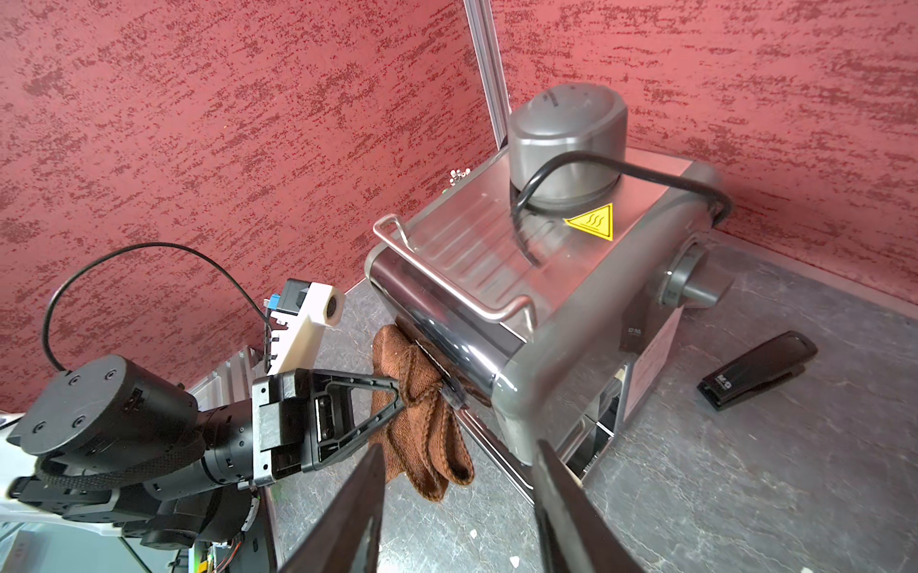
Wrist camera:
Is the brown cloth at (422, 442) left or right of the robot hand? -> left
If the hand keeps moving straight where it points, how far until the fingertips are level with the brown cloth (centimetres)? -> 9.5 centimeters
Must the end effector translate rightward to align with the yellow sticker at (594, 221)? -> yes
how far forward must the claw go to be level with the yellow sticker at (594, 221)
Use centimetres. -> 12.7 centimeters
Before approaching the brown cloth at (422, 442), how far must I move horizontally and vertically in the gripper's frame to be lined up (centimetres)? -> 2.3 centimeters to the left; 11.1 centimeters down
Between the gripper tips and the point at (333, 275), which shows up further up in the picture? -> the point at (333, 275)
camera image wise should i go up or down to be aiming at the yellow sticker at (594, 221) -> up
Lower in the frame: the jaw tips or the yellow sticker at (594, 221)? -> the jaw tips
